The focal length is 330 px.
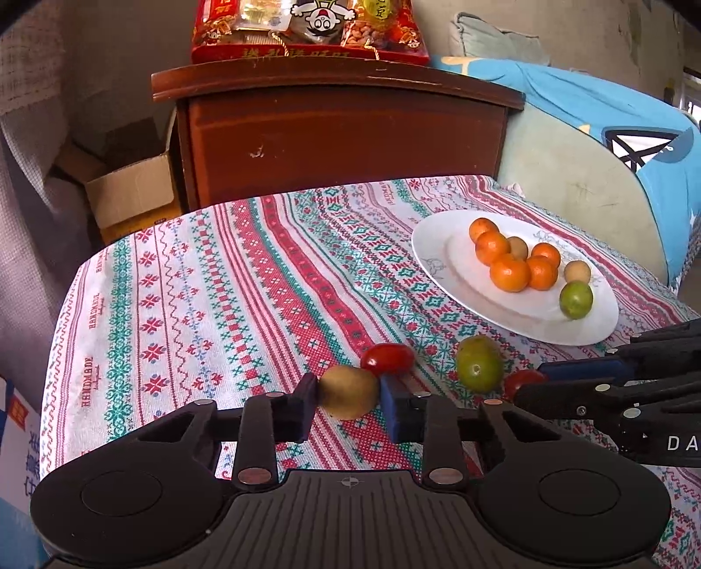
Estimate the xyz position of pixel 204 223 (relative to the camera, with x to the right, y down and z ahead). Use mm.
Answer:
(-137, -73, 276)

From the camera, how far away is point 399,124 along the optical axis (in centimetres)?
34.0

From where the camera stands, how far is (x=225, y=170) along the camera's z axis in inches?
11.25

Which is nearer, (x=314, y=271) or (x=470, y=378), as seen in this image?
(x=470, y=378)

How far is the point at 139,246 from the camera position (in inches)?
9.98

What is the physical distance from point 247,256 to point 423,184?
24.7 cm

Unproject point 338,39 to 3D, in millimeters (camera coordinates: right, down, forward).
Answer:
(-22, -424, 400)

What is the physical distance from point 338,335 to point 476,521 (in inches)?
6.34

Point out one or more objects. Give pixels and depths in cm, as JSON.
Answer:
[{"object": "cherry tomato", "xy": [388, 358], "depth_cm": 17.0}, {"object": "red snack box", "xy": [306, 34], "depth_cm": 37.6}, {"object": "brown wooden cabinet", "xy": [342, 131], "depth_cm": 31.5}, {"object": "brown kiwi-like fruit", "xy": [348, 391], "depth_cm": 14.7}, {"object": "white plate", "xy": [443, 258], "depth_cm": 26.2}, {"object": "cardboard box", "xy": [131, 192], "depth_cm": 34.1}]

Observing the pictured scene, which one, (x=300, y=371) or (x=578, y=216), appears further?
(x=578, y=216)

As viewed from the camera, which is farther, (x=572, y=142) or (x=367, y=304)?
(x=572, y=142)

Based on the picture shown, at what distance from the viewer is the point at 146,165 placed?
336 millimetres

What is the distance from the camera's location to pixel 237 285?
0.237 metres

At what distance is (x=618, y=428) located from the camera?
8.8 cm

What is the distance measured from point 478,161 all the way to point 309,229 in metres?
0.304

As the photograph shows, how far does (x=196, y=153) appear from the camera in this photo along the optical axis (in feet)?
0.871

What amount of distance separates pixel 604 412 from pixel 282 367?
0.164 metres

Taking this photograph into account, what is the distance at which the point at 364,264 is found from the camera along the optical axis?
26.3 centimetres
